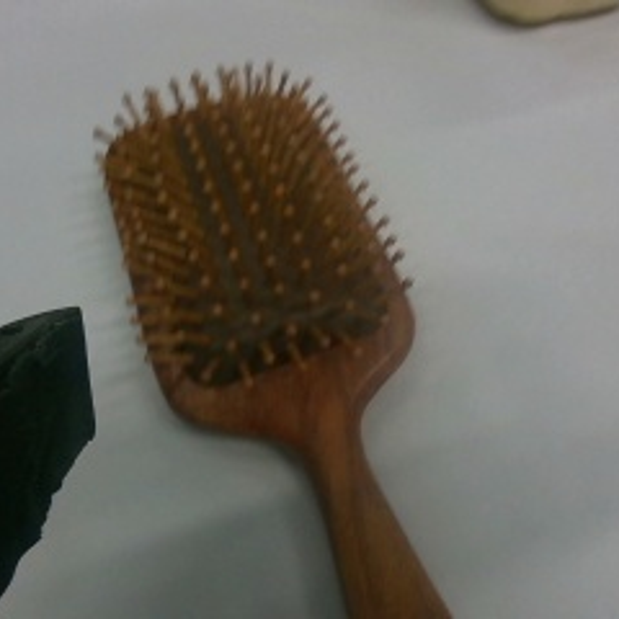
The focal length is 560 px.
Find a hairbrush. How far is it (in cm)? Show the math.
Location: (274, 318)
Endpoints: (159, 380), (410, 324)
Size in pixels = sqrt((410 - 159)**2 + (380 - 324)**2) = 257 px
Actual size ~ 7.8 cm
Depth = focal length * actual size / size in pixels = 560 * 7.8 / 257 = 17.0 cm
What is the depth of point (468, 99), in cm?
23.9
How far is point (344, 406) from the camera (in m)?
0.160
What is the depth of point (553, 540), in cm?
16.1
